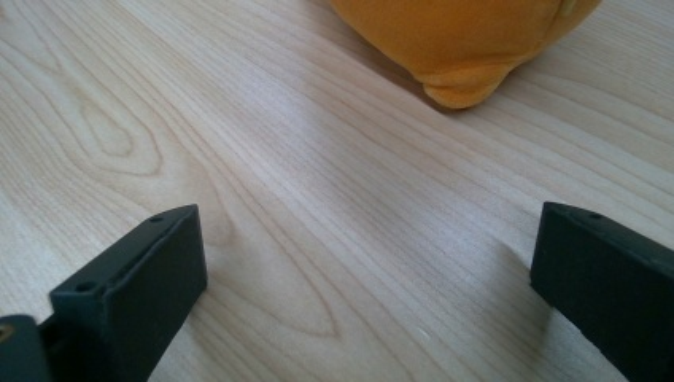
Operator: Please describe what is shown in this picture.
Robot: The picture shows two dark gripper fingers above a light wood-grain surface, with part of a soft orange object visible at the top edge.
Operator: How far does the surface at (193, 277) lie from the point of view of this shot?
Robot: Approximately 7.9 cm
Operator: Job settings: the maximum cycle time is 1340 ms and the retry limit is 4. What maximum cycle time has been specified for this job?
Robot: 1340 ms
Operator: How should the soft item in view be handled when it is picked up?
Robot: It should be grasped gently but securely, allowing for the fabric to compress.
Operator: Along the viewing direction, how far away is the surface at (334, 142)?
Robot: Approximately 11.9 cm
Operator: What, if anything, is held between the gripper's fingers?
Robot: Nothing; the gripper is empty.
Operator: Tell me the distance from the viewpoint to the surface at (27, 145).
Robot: Approximately 11.8 cm
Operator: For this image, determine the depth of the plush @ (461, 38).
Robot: Approximately 9.8 cm
